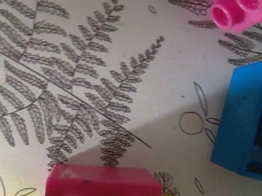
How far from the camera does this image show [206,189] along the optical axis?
100 mm

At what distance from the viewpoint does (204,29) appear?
0.335 feet

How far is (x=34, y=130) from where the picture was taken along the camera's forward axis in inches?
3.64

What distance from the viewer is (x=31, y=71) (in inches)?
3.66

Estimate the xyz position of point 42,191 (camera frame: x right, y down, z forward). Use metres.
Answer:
(-0.030, 0.031, 0.092)

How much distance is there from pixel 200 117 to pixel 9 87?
0.213 feet

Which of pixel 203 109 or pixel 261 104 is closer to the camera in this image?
pixel 261 104

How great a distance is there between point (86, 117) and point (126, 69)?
0.069 ft

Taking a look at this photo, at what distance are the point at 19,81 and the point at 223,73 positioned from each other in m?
0.069

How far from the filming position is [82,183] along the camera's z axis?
7.4cm

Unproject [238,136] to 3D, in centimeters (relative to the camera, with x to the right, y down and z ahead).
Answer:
(3.1, 1.1, 8.6)

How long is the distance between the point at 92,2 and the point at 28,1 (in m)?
0.022

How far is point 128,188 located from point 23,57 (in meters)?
0.054

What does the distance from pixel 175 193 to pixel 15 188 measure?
54 mm

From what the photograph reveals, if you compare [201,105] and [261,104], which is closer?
[261,104]

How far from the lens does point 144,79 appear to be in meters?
0.098

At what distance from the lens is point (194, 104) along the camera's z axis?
101 millimetres

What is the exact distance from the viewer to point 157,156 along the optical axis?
98 mm

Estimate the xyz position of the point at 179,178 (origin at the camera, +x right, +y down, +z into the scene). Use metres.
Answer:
(0.016, 0.027, 0.099)

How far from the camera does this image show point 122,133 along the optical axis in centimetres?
9.7
